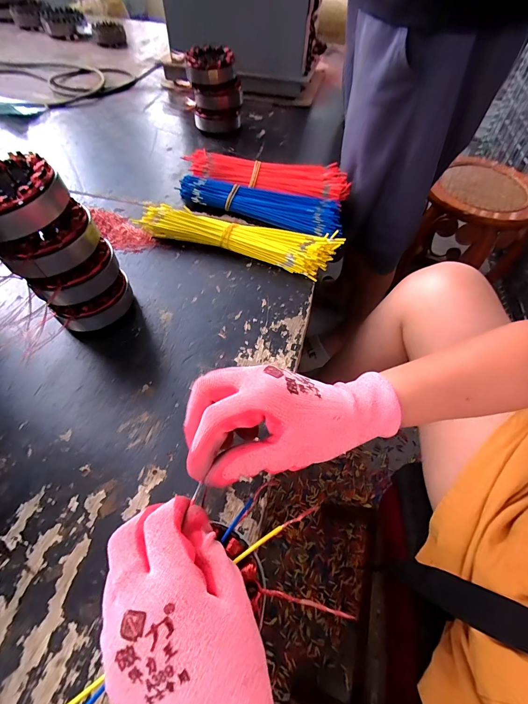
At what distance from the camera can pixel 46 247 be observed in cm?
28.5

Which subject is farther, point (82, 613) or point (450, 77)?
point (450, 77)

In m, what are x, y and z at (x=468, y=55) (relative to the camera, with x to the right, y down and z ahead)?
(0.245, -0.355, 0.396)

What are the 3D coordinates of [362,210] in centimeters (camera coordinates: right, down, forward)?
(16.1, -23.1, 53.9)

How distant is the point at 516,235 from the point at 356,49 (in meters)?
0.67

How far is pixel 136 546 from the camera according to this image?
0.622 feet

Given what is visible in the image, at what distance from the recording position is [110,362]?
0.35 meters

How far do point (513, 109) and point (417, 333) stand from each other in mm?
1224

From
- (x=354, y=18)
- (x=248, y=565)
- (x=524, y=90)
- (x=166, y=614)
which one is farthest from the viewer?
(x=524, y=90)

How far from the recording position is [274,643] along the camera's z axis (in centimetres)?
65.5

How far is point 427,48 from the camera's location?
0.38 meters

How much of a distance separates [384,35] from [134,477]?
1.866 feet

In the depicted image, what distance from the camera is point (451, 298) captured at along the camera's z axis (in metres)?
0.42

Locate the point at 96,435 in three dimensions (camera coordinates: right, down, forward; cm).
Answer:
(-15.7, 7.8, 31.0)

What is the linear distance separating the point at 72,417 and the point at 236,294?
22.2cm

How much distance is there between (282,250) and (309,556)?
2.189 ft

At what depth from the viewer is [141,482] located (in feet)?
0.94

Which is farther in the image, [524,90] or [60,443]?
[524,90]

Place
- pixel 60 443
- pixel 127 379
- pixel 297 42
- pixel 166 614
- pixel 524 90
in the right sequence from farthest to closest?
pixel 524 90 → pixel 297 42 → pixel 127 379 → pixel 60 443 → pixel 166 614

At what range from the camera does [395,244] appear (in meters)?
0.58

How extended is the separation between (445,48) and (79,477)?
598mm

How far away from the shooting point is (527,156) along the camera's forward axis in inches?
39.15

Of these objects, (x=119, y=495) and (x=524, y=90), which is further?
(x=524, y=90)
